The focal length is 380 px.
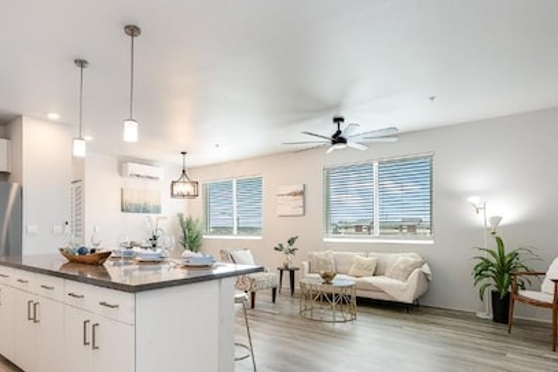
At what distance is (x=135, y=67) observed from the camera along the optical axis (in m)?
3.50

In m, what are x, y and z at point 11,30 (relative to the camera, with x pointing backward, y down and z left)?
(-2.75, -1.15, 2.00)

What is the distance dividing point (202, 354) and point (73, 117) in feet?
12.9

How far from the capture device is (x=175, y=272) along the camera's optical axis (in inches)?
89.5

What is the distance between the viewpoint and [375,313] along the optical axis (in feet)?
17.6

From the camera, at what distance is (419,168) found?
6.20m

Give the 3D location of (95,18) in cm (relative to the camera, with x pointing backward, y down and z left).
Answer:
(-269, -117, 130)

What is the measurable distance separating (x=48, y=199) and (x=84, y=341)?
3416 mm

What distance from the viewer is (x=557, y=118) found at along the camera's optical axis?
5.27m

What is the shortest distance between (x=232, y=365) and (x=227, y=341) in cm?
18

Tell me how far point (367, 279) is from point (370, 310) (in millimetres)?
447

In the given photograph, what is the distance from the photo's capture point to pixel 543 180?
17.3 ft

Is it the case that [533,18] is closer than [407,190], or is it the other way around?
[533,18]

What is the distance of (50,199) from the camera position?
4.79 m

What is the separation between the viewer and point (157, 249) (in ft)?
9.96

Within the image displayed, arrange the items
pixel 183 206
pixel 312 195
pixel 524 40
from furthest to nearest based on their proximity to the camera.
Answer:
pixel 183 206 > pixel 312 195 > pixel 524 40

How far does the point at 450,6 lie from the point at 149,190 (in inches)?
259

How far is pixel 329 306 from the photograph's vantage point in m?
5.54

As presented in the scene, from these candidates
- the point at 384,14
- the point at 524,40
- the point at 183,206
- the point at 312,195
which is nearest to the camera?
the point at 384,14

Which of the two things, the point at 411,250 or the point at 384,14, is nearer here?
the point at 384,14

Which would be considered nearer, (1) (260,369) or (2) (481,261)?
(1) (260,369)

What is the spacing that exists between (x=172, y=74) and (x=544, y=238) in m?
4.87

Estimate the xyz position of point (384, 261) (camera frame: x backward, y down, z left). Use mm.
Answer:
(-6048, 1185, -1560)
